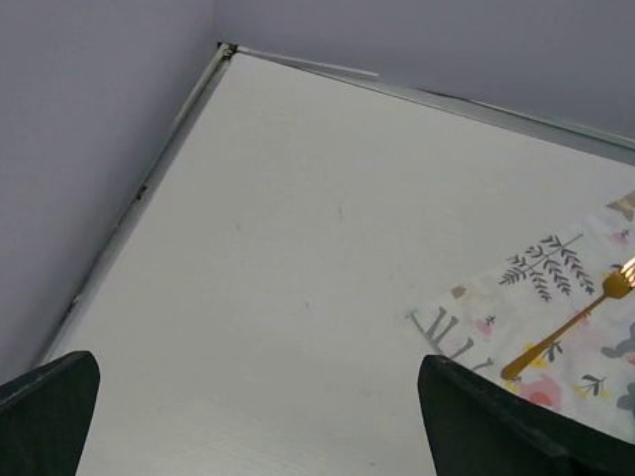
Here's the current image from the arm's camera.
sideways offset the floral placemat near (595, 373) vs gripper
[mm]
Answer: Roughly 286 millimetres right.
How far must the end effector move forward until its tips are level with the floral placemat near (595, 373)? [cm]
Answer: Estimated 17.5 centimetres.
